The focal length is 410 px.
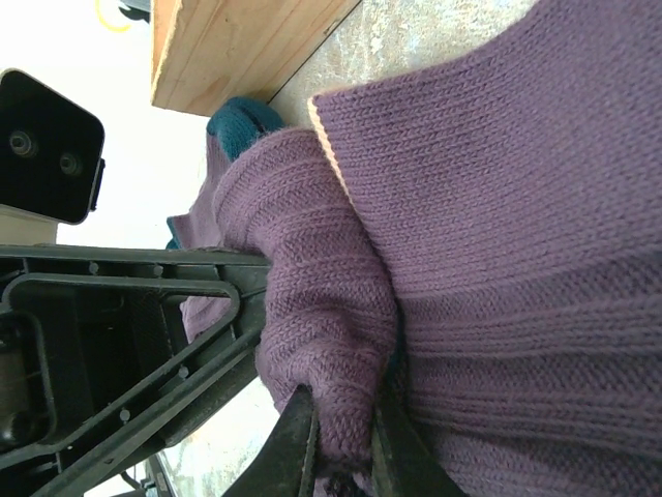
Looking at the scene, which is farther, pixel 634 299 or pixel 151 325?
pixel 151 325

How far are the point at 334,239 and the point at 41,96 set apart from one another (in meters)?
0.118

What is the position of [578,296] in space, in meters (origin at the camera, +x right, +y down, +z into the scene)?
(0.042, 0.008, 0.069)

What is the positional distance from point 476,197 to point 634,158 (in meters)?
0.028

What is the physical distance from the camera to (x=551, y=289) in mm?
73

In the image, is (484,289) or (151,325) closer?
(484,289)

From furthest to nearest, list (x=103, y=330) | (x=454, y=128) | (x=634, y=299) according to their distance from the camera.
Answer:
1. (x=103, y=330)
2. (x=454, y=128)
3. (x=634, y=299)

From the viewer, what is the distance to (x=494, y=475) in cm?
8.0

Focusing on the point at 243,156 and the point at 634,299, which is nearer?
the point at 634,299

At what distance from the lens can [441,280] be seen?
91mm

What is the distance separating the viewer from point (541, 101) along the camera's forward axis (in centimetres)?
7.4

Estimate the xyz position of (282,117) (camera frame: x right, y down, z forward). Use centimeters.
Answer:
(-2.3, -5.8, 17.8)

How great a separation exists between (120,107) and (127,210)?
184 mm

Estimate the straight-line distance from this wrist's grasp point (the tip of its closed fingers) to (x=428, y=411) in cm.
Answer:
2.0

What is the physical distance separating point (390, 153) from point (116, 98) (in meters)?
0.771

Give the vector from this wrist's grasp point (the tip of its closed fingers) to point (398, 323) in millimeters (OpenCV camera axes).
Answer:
(14, -16, 5)

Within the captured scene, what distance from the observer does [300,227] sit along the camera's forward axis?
3.75 inches

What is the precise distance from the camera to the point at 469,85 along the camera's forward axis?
0.265 ft

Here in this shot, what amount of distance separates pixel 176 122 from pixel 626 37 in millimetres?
425

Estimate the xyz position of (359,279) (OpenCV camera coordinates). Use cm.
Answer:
(0.6, 0.7, 9.3)

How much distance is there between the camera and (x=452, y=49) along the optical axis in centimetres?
9.3

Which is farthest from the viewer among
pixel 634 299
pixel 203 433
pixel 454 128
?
pixel 203 433

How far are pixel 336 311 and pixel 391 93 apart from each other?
4.8cm

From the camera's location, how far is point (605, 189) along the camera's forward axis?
0.212 ft

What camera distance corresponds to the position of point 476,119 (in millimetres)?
81

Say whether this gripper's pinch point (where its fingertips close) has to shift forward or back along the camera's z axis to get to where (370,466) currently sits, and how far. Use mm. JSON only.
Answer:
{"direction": "back", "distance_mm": 20}

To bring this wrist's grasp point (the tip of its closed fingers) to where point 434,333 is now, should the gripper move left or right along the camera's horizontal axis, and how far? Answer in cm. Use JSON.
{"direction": "right", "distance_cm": 2.1}
